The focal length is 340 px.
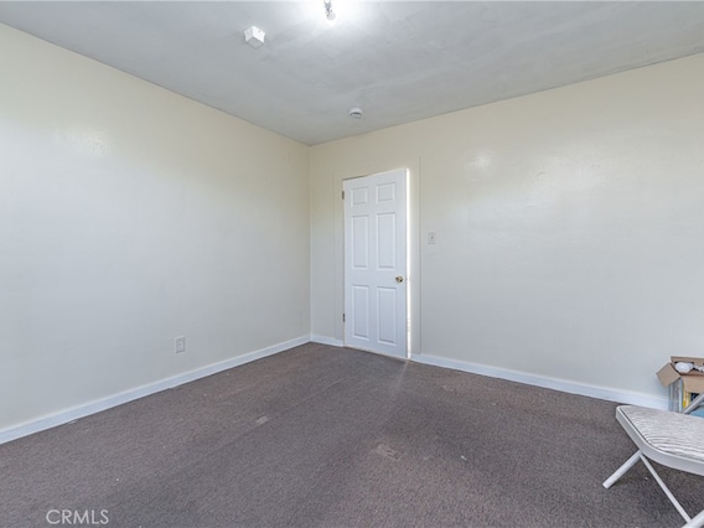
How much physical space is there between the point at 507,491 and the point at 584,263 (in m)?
1.97

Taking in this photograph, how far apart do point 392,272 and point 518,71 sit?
2161 mm

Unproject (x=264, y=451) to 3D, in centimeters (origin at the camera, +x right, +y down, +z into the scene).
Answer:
(-52, 113, 203)

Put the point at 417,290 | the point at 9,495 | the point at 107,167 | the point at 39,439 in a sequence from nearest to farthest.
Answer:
the point at 9,495 < the point at 39,439 < the point at 107,167 < the point at 417,290

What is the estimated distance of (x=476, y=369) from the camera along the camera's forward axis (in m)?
3.29

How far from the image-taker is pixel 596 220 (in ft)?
8.91

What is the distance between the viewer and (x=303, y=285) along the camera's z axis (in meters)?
4.37

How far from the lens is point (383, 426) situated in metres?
2.30

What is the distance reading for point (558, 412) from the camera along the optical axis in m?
2.48

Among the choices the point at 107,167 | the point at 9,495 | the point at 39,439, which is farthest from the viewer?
the point at 107,167

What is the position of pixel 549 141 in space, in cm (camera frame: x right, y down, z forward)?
(172, -106, 289)

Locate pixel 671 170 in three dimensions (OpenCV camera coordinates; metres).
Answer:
(2.37, -0.69, 2.46)

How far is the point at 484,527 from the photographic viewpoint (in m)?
1.45

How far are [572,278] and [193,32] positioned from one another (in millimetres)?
3367

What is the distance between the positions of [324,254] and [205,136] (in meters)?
1.90

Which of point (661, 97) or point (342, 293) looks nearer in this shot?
point (661, 97)

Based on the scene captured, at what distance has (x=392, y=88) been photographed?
2874 mm

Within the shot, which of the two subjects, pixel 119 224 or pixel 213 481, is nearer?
pixel 213 481

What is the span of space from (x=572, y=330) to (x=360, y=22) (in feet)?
9.35

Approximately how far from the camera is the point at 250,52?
2.37 m

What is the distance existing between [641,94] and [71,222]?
14.2ft

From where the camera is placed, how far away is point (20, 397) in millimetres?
2189

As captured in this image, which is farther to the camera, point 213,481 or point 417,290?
point 417,290
